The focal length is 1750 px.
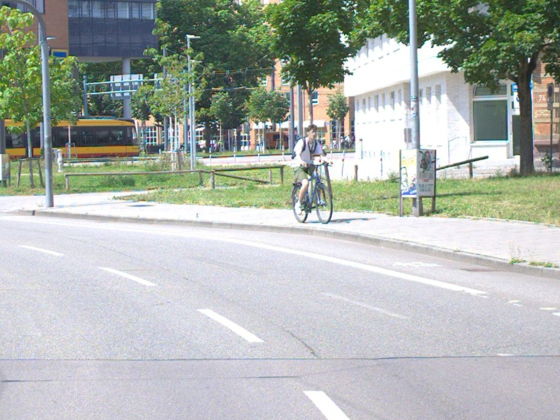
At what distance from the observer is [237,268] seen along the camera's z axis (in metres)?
23.8

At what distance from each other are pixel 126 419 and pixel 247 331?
5388 millimetres

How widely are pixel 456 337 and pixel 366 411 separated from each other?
4383 millimetres

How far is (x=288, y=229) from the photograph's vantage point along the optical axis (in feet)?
106

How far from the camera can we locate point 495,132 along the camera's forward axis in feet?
237

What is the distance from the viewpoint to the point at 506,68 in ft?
163

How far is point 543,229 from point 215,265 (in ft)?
22.2

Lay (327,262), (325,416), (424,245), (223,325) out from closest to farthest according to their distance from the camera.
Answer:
(325,416)
(223,325)
(327,262)
(424,245)

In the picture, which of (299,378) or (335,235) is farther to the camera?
(335,235)

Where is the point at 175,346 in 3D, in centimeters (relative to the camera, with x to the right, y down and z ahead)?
(-86, 111, 1441)

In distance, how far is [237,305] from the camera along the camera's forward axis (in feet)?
60.1

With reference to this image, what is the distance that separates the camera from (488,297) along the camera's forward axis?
19408 mm

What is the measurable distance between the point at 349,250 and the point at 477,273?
4350mm

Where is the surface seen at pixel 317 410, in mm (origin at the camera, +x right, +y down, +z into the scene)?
(230, 1234, 10899)

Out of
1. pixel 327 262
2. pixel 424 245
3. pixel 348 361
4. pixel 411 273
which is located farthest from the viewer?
pixel 424 245

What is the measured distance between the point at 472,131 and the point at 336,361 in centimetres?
5611

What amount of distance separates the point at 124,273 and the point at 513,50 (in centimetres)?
2793

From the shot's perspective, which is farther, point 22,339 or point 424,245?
point 424,245

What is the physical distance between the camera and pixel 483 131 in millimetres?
68742

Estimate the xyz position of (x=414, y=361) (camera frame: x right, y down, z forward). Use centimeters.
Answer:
(102, 114, 1338)

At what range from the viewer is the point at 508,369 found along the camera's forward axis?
13.0 meters

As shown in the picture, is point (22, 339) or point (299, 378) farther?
point (22, 339)

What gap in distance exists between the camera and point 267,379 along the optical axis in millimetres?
12235
